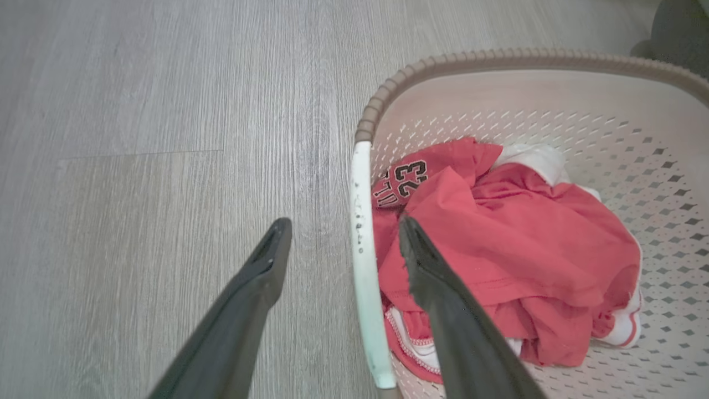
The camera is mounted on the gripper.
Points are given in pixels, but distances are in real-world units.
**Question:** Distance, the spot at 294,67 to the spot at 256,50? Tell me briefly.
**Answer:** Approximately 57 mm.

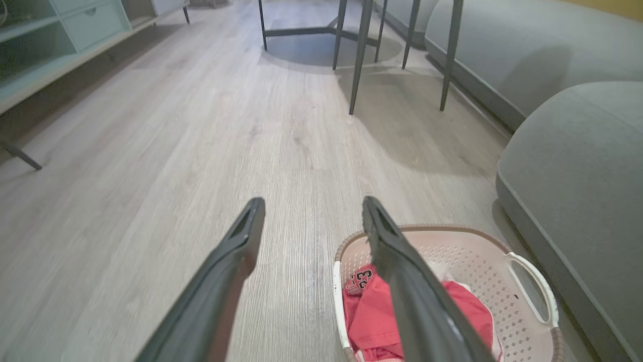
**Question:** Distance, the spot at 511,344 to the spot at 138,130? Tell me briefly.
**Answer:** Approximately 1213 mm.

